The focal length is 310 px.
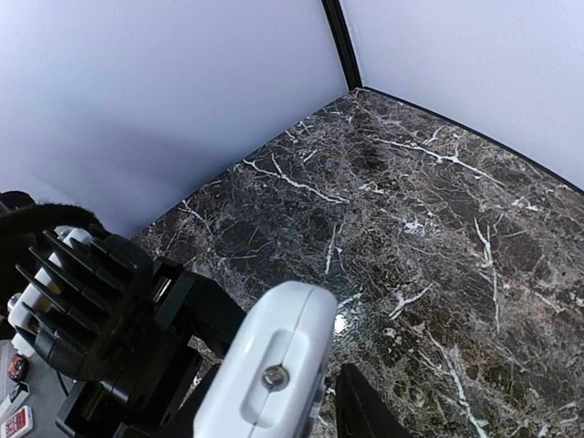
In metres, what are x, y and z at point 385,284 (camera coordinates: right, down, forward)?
(0.132, 0.083, 0.384)

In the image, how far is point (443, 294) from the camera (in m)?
0.34

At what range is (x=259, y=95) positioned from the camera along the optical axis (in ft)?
2.21

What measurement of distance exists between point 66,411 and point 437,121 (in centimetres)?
66.6

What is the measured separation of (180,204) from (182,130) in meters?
0.16

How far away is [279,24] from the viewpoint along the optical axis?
23.69 inches

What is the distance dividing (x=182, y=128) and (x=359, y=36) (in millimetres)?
464

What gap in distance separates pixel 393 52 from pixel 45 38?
2.295ft

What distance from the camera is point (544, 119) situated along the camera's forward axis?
1.192 ft

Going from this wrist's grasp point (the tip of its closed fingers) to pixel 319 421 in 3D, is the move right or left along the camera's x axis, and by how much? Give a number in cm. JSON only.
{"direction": "right", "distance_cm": 4.1}

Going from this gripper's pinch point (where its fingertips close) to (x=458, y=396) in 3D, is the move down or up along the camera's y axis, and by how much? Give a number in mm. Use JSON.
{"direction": "down", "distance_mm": 137}

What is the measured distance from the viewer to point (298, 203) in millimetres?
532

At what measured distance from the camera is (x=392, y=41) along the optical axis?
0.56 meters

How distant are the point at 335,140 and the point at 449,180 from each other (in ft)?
0.82

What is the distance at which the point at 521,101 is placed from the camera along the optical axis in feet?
1.26

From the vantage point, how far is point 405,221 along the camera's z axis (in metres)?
0.43

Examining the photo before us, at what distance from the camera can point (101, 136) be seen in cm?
53.7

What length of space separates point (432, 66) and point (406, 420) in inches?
23.42

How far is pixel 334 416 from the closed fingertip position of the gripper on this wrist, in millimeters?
270

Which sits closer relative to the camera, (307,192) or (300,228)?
(300,228)

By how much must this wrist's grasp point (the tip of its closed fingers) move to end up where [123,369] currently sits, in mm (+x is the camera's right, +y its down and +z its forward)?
(-67, 10, 15)

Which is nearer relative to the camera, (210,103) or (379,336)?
(379,336)

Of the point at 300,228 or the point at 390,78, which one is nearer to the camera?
the point at 300,228

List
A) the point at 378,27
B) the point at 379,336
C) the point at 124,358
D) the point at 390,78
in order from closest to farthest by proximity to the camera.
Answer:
the point at 124,358
the point at 379,336
the point at 378,27
the point at 390,78

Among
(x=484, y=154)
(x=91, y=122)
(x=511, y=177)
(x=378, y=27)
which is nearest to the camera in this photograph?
(x=511, y=177)

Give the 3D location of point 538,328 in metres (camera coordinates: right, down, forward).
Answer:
(0.298, 0.126, 0.265)

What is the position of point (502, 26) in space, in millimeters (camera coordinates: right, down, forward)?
(333, -294, 330)
